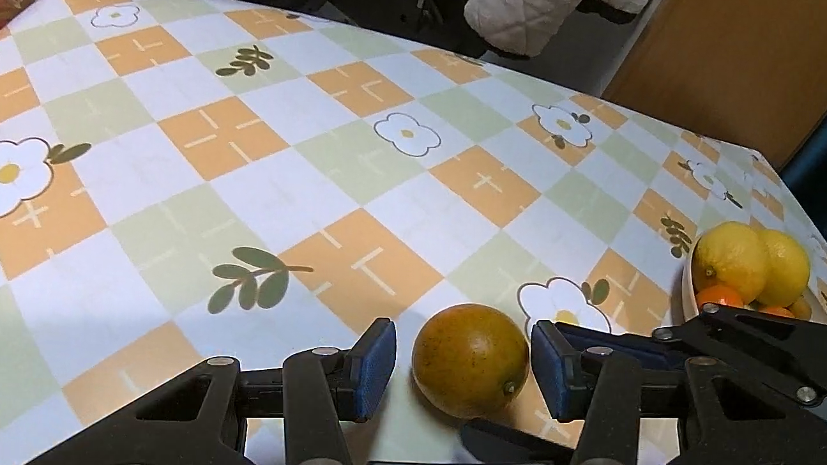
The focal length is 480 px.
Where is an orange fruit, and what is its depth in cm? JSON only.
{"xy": [470, 354], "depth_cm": 15.5}
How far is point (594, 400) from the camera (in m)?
0.084
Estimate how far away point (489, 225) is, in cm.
26.4
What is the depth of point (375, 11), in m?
1.016
